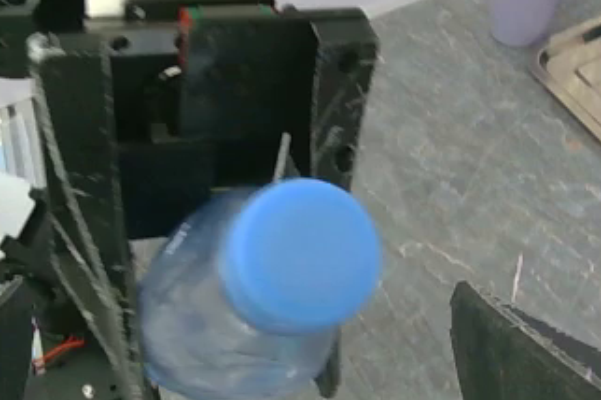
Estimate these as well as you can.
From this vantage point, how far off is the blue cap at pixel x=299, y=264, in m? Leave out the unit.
0.150

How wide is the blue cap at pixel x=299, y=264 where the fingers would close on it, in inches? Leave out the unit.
1.3

